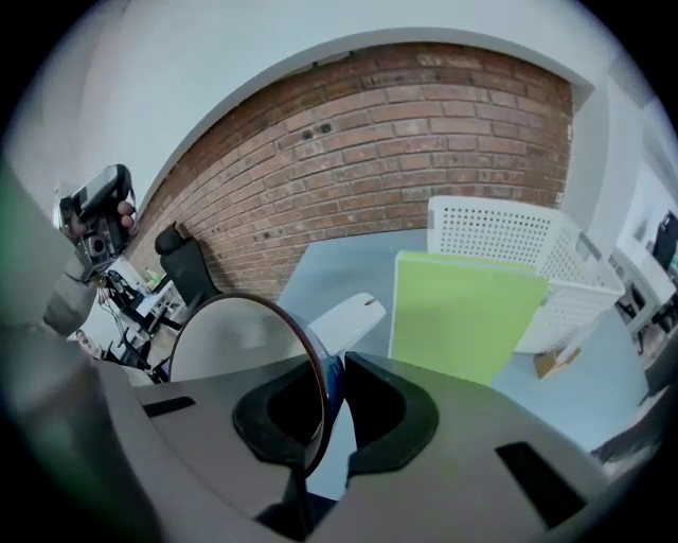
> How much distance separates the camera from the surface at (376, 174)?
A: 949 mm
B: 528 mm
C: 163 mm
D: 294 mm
B
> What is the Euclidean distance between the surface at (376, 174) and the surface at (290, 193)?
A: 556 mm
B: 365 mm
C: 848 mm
B
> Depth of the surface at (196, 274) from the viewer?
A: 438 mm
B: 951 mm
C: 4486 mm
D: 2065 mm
B
